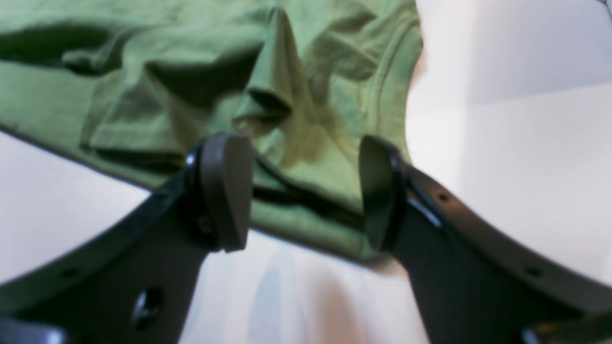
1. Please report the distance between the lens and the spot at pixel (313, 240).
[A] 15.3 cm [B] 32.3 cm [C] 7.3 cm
[A]
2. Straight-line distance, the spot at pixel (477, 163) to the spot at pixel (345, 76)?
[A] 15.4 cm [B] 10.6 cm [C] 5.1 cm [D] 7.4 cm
[B]
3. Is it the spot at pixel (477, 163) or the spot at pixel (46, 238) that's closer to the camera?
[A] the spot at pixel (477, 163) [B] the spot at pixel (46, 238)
[B]
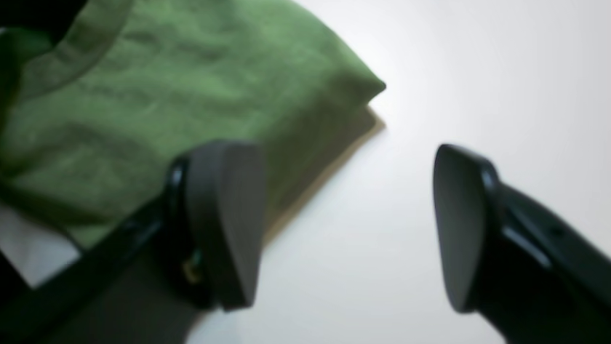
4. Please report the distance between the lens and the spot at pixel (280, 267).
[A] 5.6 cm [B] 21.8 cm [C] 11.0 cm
[B]
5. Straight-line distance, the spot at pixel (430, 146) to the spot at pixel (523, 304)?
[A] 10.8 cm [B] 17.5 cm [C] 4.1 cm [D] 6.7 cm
[B]
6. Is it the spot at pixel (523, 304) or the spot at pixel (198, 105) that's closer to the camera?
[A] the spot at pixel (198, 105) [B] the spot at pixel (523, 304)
[B]
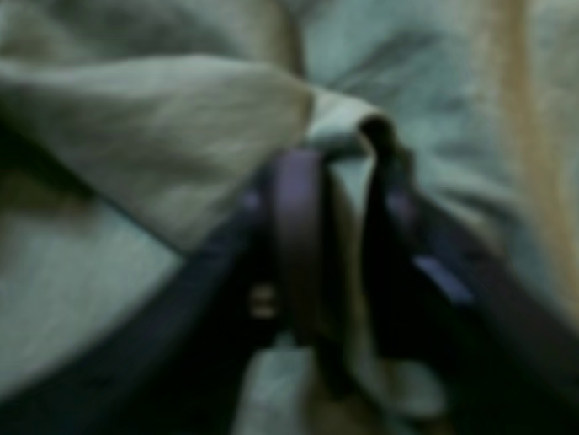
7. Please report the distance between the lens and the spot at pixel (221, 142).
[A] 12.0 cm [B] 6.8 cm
[A]
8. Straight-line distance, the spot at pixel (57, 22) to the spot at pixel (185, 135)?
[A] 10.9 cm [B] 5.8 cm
[B]
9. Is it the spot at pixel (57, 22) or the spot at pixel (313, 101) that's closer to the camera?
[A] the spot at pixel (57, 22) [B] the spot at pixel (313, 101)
[B]
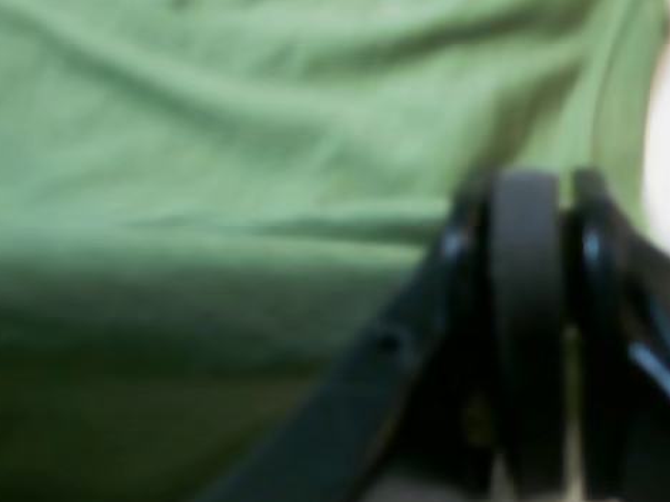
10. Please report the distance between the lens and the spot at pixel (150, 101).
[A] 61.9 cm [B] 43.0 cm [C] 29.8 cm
[C]
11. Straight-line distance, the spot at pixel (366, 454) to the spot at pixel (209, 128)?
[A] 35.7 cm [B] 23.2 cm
[B]
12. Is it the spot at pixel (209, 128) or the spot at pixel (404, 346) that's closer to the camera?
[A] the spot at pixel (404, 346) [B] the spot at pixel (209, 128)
[A]
